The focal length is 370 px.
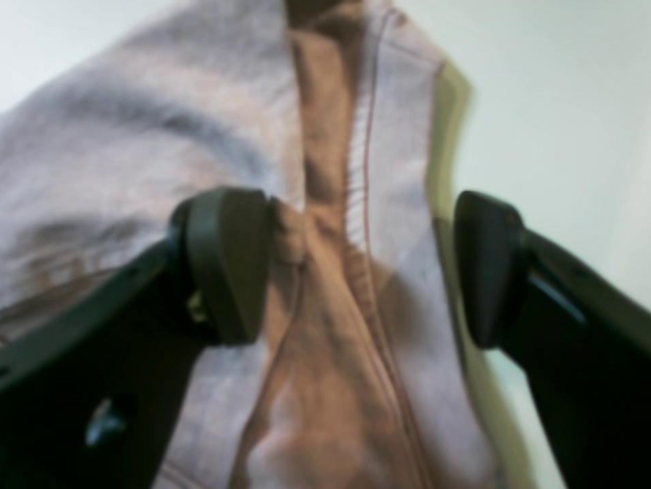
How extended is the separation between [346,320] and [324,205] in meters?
0.03

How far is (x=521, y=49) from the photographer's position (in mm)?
112

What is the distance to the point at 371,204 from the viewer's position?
102mm

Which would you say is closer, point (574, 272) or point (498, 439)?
point (574, 272)

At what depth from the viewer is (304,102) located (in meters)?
0.11

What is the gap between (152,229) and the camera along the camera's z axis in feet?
0.36

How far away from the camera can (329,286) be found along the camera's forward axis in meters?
0.10

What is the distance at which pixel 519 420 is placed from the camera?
0.313 feet

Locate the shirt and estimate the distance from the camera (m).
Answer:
(332, 169), 0.106 m

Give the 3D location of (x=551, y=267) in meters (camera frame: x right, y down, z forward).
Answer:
(0.043, 0.004, 0.067)

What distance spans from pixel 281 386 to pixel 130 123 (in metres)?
0.09

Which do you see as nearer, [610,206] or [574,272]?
[574,272]

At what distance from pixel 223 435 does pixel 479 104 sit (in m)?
0.12

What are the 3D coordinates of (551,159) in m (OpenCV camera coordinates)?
(0.069, -0.026, 0.106)

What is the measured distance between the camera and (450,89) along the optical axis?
113 millimetres

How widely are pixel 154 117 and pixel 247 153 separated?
0.102 ft

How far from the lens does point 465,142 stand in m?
0.11

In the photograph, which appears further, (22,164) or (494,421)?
(22,164)
